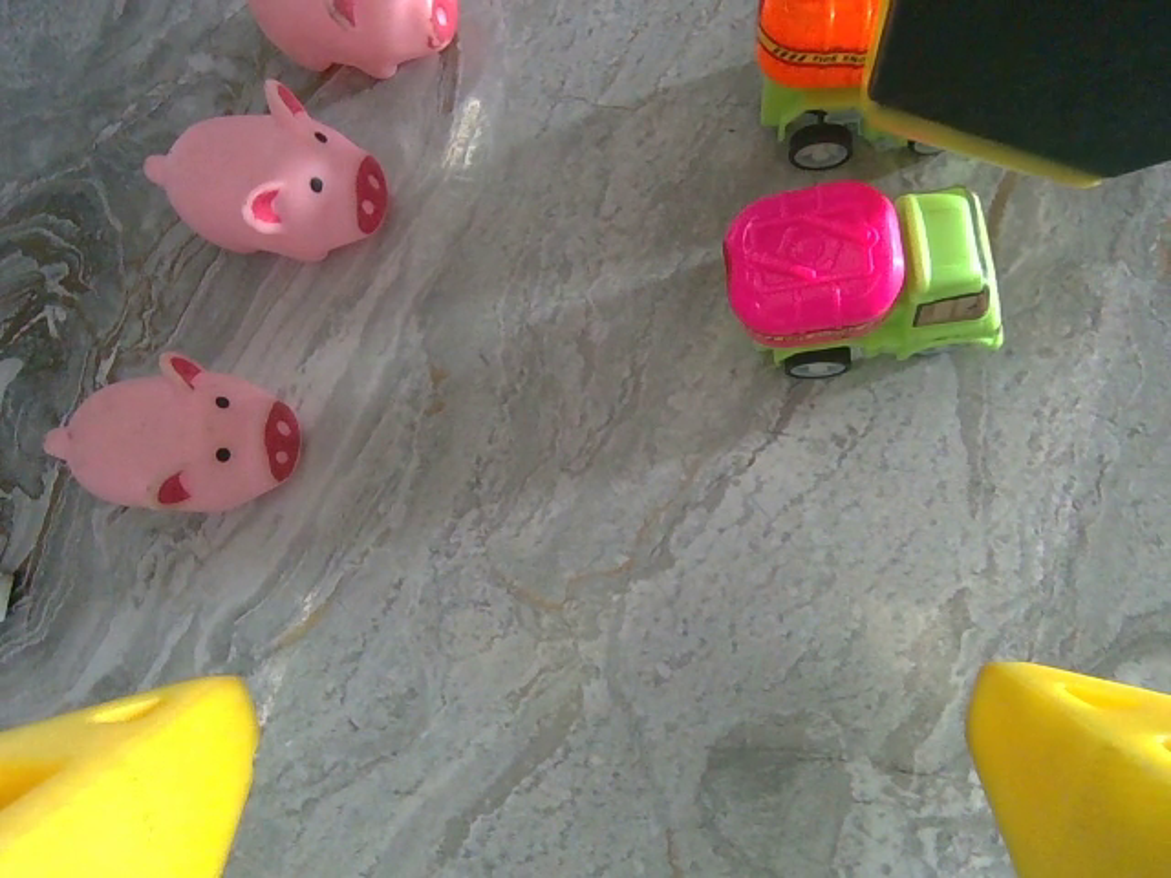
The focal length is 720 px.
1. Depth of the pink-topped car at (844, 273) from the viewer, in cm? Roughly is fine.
It's roughly 12 cm from the lens.
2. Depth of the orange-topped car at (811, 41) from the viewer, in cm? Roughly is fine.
It's roughly 12 cm from the lens.
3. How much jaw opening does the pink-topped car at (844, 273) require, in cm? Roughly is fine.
Looks like 4 cm.
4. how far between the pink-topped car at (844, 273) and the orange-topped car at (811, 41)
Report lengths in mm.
It's about 43 mm.
